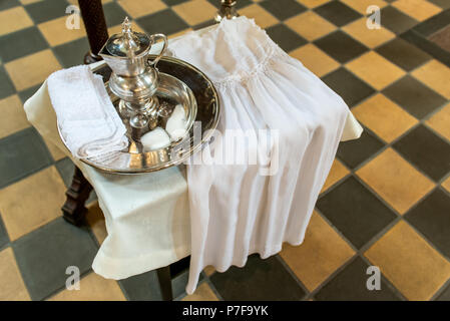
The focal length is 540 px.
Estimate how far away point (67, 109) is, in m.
1.179
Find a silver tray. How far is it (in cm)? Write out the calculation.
Position in the image: (167, 95)
Opposite edges: (119, 172), (205, 75)
Size in the image = √((205 - 119)² + (172 - 75)²) = 130 px
True size ≈ 31.8 cm
Depth = focal length × true size / size in the image = 540 × 31.8 / 130 = 132.1 cm
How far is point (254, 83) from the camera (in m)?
1.376
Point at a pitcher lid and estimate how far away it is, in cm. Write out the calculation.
Position in the image: (127, 42)
Opposite edges: (105, 45), (149, 39)
Size in the image = √((149 - 105)² + (45 - 39)²) = 44 px
True size ≈ 9.8 cm
Depth = focal length × true size / size in the image = 540 × 9.8 / 44 = 120.3 cm
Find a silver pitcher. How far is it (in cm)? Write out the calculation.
Position in the image: (134, 73)
Opposite edges: (125, 18), (143, 127)
Size in the image = √((143 - 125)² + (127 - 18)²) = 110 px
True size ≈ 25.2 cm
Depth = focal length × true size / size in the image = 540 × 25.2 / 110 = 123.7 cm
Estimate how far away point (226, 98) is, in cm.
135.2
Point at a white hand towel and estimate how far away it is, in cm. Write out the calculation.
Position in the image: (86, 113)
Opposite edges: (63, 69), (108, 156)
Size in the image = √((108 - 63)² + (156 - 69)²) = 98 px
True size ≈ 21.6 cm
Depth = focal length × true size / size in the image = 540 × 21.6 / 98 = 119.0 cm
